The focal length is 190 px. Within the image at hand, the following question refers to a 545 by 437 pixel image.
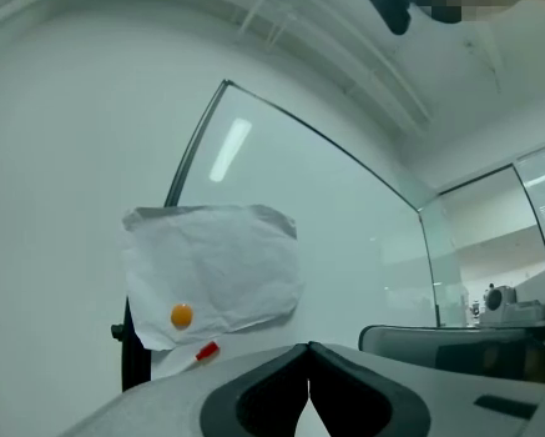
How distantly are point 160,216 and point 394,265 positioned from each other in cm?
72.1

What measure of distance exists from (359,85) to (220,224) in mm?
2384

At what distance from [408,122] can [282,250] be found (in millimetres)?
2684

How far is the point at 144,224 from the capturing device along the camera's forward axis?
267 mm

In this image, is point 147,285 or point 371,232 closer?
point 147,285

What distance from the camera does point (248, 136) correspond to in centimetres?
46.1

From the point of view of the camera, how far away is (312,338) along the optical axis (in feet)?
1.06

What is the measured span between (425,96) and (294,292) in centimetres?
297.8

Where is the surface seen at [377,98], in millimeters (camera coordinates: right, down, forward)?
(1145, -1451, 1854)

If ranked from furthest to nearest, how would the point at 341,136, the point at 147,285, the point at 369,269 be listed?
the point at 341,136 → the point at 369,269 → the point at 147,285

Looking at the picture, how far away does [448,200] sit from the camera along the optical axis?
1630mm

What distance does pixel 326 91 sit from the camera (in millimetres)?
1784

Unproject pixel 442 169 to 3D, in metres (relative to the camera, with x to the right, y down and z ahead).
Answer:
(1.885, -0.651, 1.651)

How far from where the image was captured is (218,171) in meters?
0.38

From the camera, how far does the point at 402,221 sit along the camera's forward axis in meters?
0.78

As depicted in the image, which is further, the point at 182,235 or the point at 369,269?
the point at 369,269

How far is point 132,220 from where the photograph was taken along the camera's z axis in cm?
25.8

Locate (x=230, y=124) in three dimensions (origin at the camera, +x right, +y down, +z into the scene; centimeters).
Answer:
(-10.5, -22.9, 44.8)

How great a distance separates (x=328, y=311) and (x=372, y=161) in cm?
170.1

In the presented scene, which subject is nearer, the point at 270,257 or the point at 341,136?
the point at 270,257

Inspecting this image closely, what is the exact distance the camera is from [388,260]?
1.905 feet

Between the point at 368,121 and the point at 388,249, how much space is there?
6.982 feet

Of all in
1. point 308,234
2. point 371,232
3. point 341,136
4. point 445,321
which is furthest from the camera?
point 341,136
